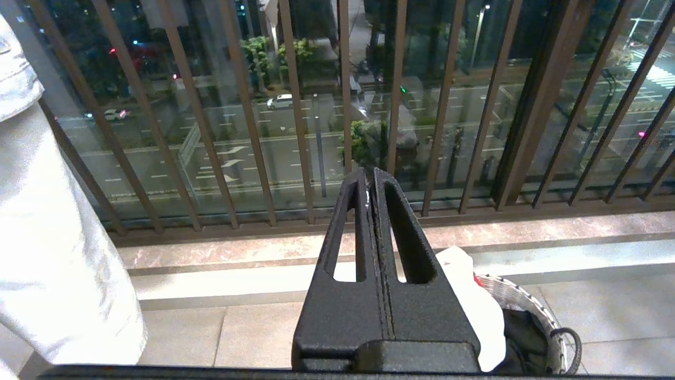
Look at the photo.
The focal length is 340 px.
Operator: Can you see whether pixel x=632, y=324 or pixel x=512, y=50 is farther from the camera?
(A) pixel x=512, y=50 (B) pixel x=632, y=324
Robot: (B)
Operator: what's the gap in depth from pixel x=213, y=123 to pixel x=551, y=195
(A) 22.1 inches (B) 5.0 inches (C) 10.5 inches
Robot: (C)
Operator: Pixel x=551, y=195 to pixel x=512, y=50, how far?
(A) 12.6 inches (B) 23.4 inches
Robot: (B)
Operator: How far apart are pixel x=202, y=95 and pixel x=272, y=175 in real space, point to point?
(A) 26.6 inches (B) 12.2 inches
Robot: (B)
